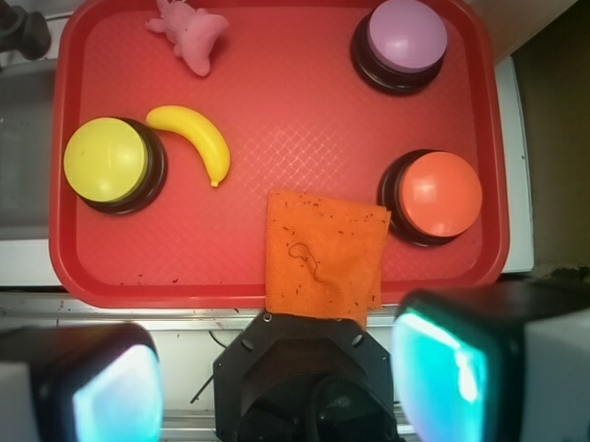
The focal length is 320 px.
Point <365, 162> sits 29.7 centimeters from the camera.
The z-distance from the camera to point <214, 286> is 27.8 centimeters.
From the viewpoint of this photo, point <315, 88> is 29.8 centimeters away.
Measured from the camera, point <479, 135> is 30.9 centimeters away.
